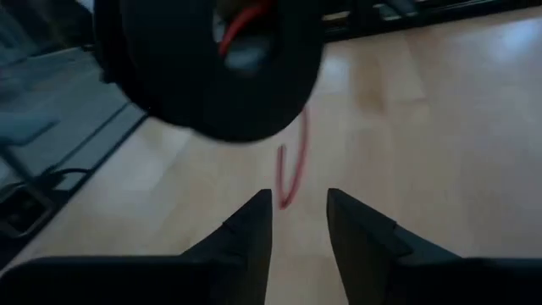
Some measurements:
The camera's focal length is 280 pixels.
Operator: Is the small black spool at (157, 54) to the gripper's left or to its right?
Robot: left
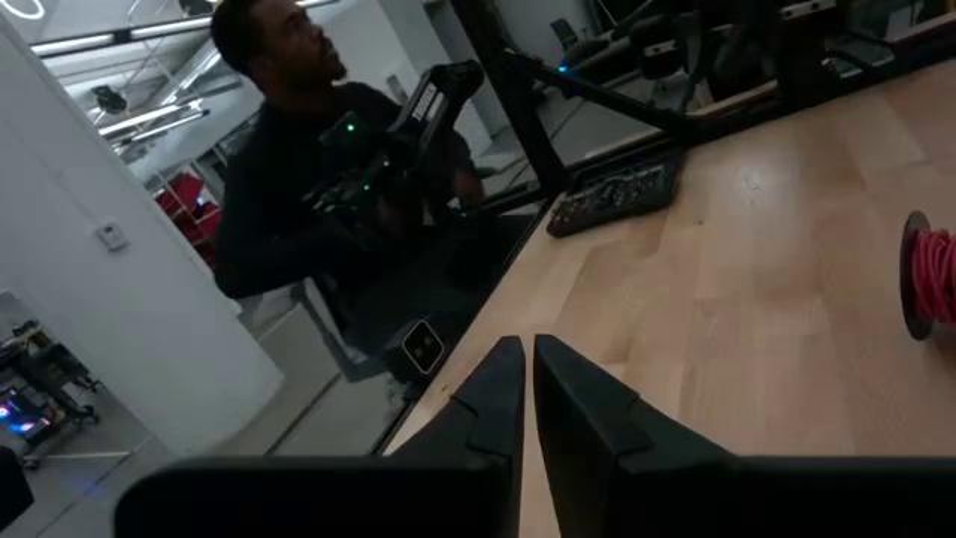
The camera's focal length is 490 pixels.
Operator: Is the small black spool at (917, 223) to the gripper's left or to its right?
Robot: right
